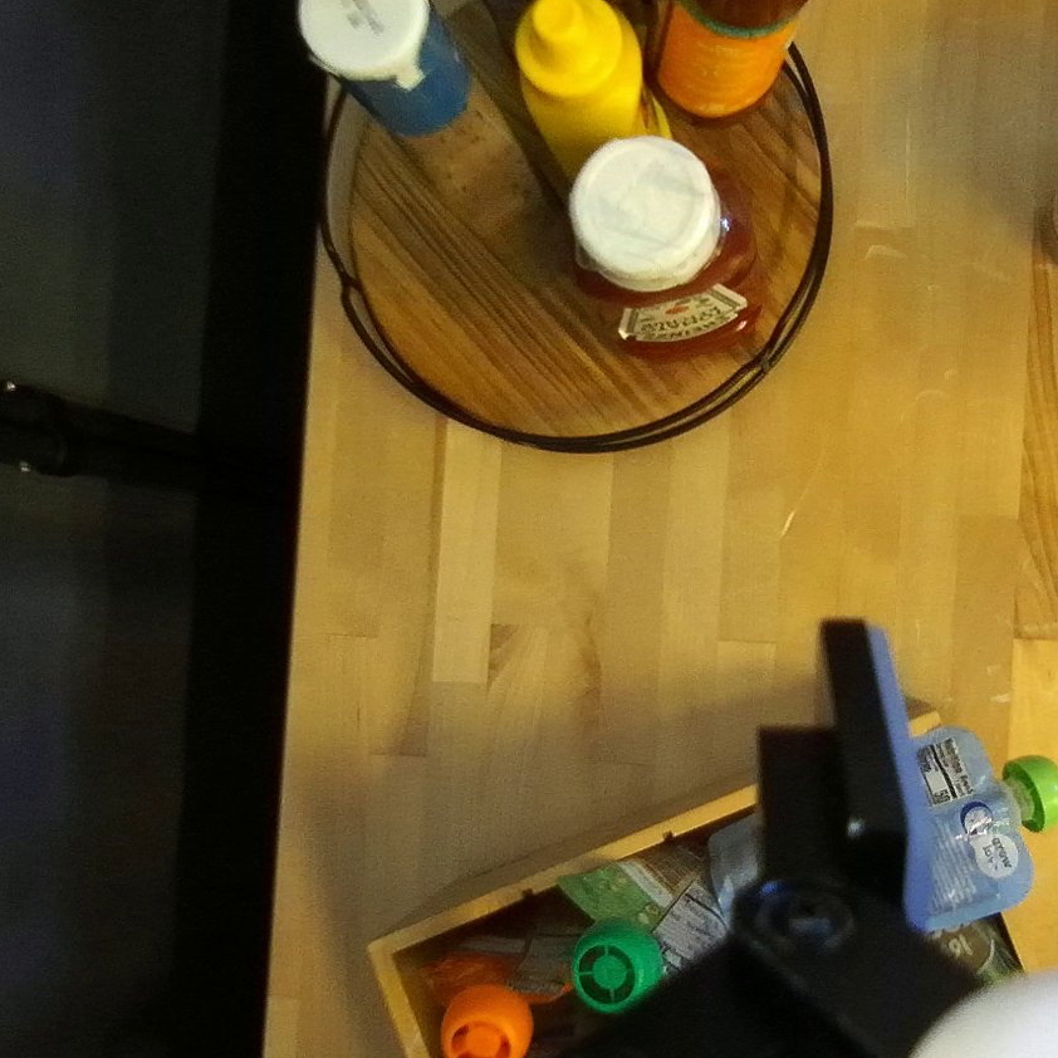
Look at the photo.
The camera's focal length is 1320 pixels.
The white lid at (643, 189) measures 53 mm across.
